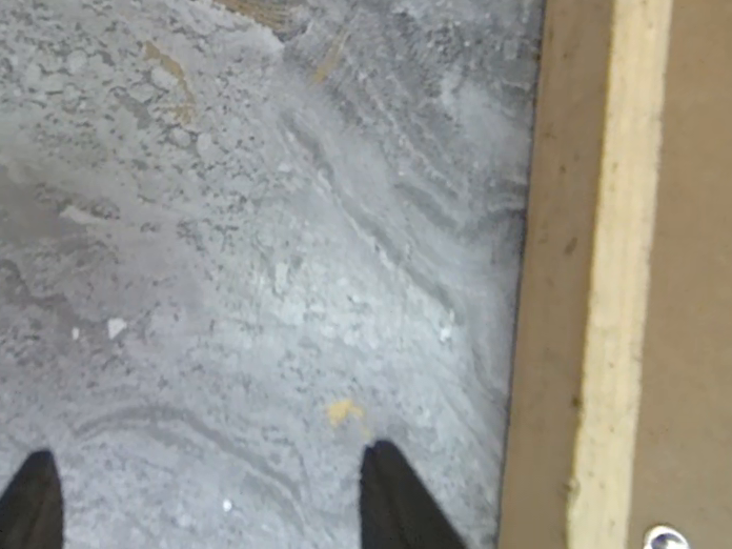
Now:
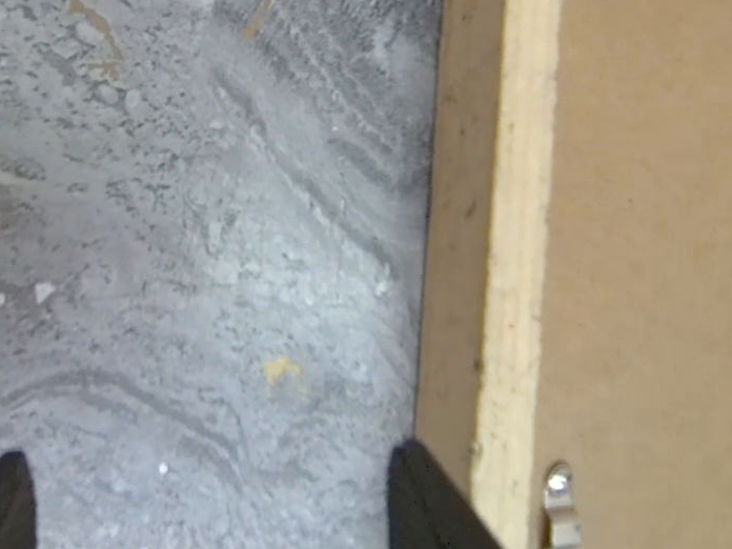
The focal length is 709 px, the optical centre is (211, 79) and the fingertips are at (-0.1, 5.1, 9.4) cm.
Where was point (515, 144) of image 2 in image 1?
[619, 183]
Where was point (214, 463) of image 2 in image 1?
[276, 502]
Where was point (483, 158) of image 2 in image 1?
[584, 195]
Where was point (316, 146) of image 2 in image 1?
[382, 190]
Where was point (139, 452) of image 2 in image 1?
[204, 488]
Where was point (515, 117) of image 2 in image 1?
[619, 156]
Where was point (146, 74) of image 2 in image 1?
[217, 118]
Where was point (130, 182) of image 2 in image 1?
[200, 223]
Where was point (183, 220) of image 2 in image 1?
[250, 261]
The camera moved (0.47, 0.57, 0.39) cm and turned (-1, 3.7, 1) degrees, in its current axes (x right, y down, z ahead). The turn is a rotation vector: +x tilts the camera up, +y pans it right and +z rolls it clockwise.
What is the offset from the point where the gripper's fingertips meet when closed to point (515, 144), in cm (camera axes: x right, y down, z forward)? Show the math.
Match in image 1: (619, 183)
Lens distortion: small, but non-square pixels can throw off triangulation
Depth ≈ 14.2 cm
Right of the camera = (x - centre x) · depth / focal length = (515 - 211) · 14.2 / 709 = 6.1 cm
Down from the camera = (y - centre y) · depth / focal length = (144 - 79) · 14.2 / 709 = 1.3 cm
From the fingertips = (right, down, depth) - fingertips = (6.1, 1.3, 14.2) - (-0.1, 5.1, 9.4) = (6.2, -3.8, 4.8) cm
Between the fingers? no
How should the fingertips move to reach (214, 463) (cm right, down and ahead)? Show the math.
Match in image 1: (276, 502)
Lens distortion: small
With the camera's turn undone = (276, 502) rotated by (1, -3.7, -1) degrees = (237, 483)
Parallax in x = 237 - 214 = 23 px
Pixels from centre = 237 - 211 = 26 px
Depth = (focal length · move right - pixels from centre · move ahead) / parallax = (709 · 0.47 - 26 · 0.39) / 23 = (333.23 - 10.14) / 23 = 323.09 / 23 = 14.0 cm
Right of the camera ≈ 0.1 cm
Down from the camera ≈ 7.1 cm
From the fingertips = (right, down, depth) - fingertips = (0.1, 7.1, 14.0) - (-0.1, 5.1, 9.4) = (0.2, 2.0, 4.6) cm
Between the fingers? no
